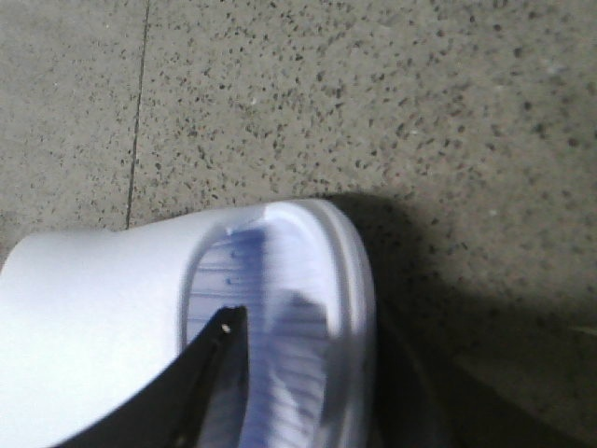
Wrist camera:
How far is pixel (535, 376) located from pixel (481, 160)?
Options: 57 mm | 35 mm | 93 mm
Answer: 57 mm
How far is pixel (478, 231) located from pixel (391, 100)?
Options: 121 mm | 79 mm | 52 mm
Answer: 52 mm
How far is pixel (416, 71) located from pixel (167, 226)?
Options: 24 mm | 181 mm | 93 mm | 47 mm
Answer: 93 mm
Find which of pixel (535, 376) and pixel (416, 71) lies farther from the camera.
Options: pixel (535, 376) | pixel (416, 71)
Answer: pixel (416, 71)
Tell me if pixel (320, 185) is beyond 330 mm from the camera.
Options: No | Yes
Answer: No
